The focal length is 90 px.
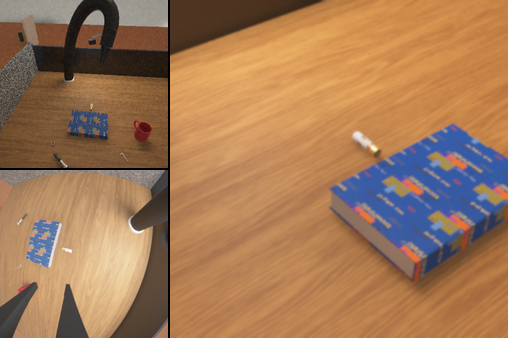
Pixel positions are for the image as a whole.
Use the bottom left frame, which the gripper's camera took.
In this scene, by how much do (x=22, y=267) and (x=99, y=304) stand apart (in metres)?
0.51

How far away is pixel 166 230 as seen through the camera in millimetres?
243

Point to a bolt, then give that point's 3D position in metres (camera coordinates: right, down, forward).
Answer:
(22, 219), at (-0.390, -0.232, 0.434)

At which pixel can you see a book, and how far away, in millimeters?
(43,242), 392 millimeters

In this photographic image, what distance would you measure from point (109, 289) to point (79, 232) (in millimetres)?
306

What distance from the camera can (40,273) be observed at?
432 millimetres

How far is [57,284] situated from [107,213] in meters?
0.44

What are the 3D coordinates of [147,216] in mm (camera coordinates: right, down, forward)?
(201, -120, 209)

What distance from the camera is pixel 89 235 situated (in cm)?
39.8

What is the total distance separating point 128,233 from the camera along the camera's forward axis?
37.4 cm

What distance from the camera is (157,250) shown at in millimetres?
299

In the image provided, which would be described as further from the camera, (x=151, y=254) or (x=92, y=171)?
(x=92, y=171)

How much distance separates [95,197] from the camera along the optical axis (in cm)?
39.2

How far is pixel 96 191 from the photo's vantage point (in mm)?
390

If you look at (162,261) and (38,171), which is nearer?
(162,261)

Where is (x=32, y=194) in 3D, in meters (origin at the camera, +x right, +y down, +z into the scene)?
(-0.356, -0.435, 0.443)

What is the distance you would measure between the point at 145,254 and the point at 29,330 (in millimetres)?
1080

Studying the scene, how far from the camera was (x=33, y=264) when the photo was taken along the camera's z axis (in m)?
0.44

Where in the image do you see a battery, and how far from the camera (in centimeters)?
[67,250], 39.7 centimeters
